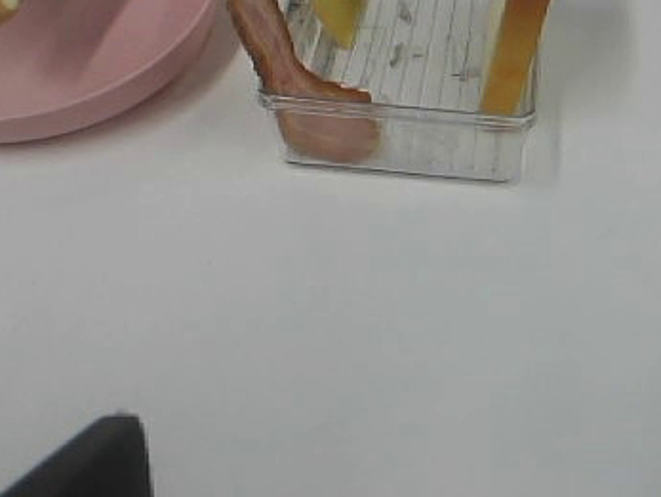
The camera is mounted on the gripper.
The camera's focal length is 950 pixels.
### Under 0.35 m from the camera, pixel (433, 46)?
no

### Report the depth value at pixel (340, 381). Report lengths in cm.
About 40.6 cm from the camera.

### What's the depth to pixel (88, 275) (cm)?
45.2 cm from the camera.

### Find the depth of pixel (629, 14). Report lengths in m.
Pixel (629, 14) sits about 0.545 m away.

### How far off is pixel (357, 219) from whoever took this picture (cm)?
I'd say 46.2 cm.

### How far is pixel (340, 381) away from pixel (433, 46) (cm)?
Around 22.3 cm, point to point.

